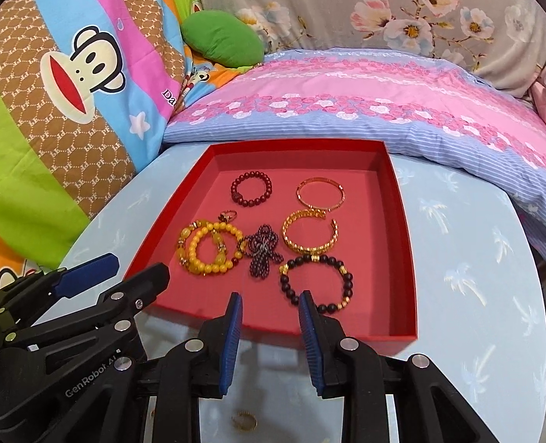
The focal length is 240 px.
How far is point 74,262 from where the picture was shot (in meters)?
0.279

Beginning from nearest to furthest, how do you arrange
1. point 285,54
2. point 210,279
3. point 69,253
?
point 210,279 → point 69,253 → point 285,54

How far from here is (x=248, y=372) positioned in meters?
0.161

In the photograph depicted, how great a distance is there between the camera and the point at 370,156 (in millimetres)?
285

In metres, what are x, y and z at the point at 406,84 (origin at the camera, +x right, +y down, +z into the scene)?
(0.356, -0.377, 0.494)

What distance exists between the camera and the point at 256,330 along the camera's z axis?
143 mm

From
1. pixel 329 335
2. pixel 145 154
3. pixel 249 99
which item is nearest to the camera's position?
pixel 329 335

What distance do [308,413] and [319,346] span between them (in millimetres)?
109

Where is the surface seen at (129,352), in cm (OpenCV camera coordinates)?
(-5.4, 4.8, 6.8)

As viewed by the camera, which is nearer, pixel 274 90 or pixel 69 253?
pixel 69 253

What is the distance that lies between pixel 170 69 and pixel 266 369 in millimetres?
679

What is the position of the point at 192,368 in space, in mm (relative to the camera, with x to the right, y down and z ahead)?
(-26, 48, 64)

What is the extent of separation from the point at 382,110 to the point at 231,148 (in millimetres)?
282

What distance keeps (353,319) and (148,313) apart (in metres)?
0.197

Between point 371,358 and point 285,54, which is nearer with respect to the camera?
point 371,358

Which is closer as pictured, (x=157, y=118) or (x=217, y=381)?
(x=217, y=381)

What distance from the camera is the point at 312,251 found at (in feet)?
0.729

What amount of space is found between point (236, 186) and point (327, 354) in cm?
27.4

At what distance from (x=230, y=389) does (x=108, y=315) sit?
12.5 centimetres

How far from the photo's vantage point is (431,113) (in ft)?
1.164

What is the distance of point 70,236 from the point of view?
0.305m

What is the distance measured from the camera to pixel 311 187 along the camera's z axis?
0.972 ft

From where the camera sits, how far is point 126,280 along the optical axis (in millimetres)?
106
